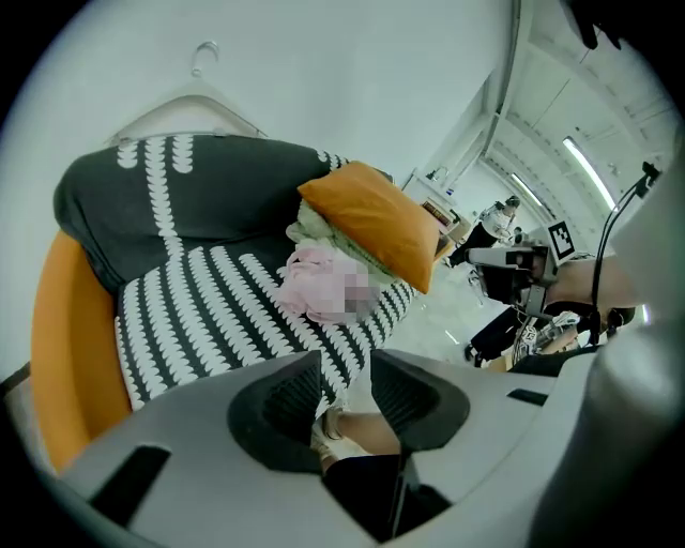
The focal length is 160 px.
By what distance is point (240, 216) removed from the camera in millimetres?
427

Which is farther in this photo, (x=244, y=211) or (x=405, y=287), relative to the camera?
(x=405, y=287)

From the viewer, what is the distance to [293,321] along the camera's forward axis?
0.364 metres

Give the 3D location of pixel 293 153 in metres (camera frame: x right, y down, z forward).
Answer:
(-0.169, -0.399, 0.450)

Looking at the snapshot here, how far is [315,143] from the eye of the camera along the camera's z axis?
51.3 cm

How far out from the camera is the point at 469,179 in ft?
11.309

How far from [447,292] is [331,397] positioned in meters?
1.961

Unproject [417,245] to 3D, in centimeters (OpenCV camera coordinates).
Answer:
(23.1, -9.0, 48.4)

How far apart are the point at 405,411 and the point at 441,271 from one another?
246.6cm

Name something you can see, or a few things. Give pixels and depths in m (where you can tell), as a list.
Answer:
- striped seat (203, 322): 0.268 m
- orange cushion (375, 221): 0.476 m
- pink cloth (316, 283)

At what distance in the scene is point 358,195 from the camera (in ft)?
1.553

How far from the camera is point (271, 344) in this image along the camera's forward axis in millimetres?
308

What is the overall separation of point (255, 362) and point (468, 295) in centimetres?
266.4

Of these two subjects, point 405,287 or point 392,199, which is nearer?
point 392,199

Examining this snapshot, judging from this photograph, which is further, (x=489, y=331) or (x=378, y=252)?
(x=489, y=331)

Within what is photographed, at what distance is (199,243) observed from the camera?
369mm

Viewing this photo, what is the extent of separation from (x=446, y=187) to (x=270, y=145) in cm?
158.1

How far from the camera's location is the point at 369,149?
0.732 m
